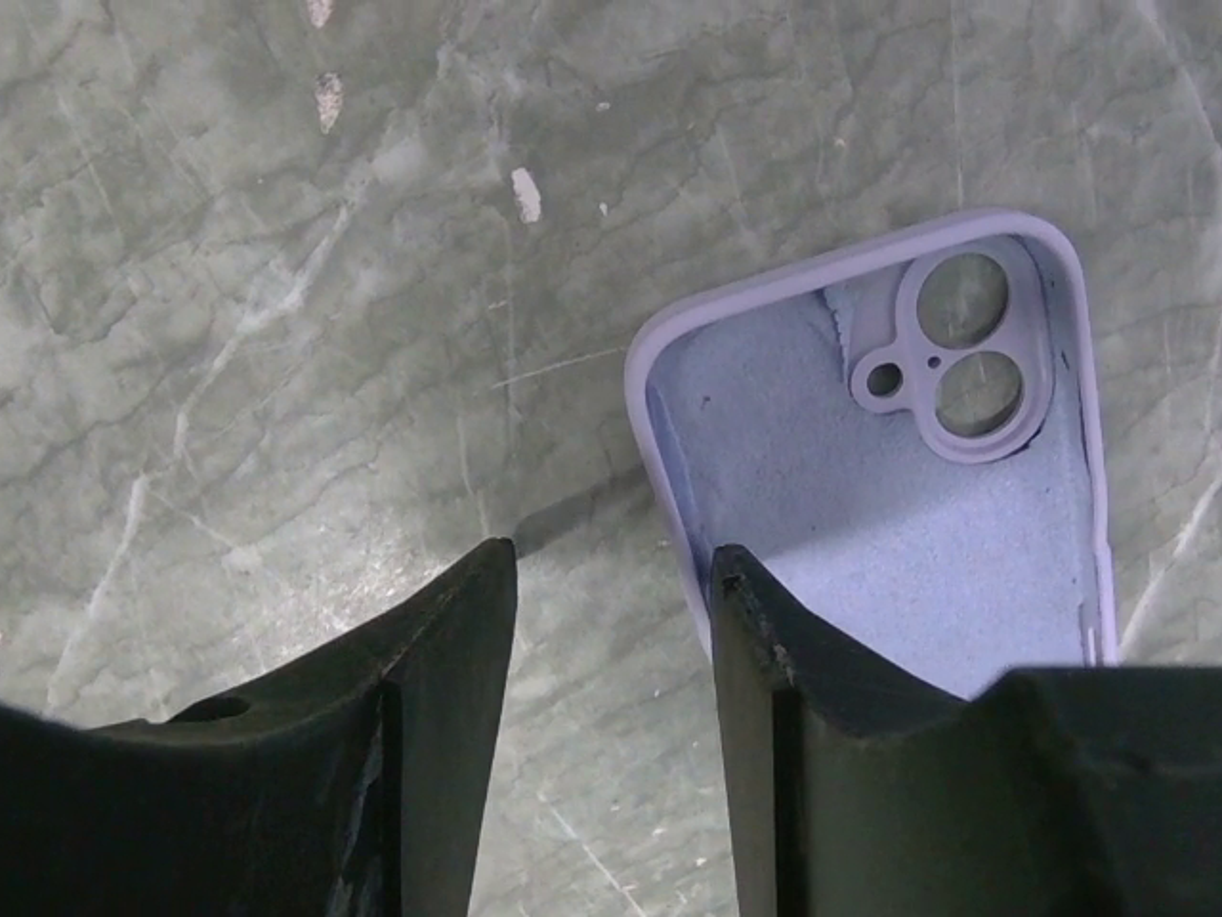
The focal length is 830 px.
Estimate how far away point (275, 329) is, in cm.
13.5
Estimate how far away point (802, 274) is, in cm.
13.7
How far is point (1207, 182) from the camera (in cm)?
13.9
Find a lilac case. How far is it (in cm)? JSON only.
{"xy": [919, 514], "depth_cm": 15.9}
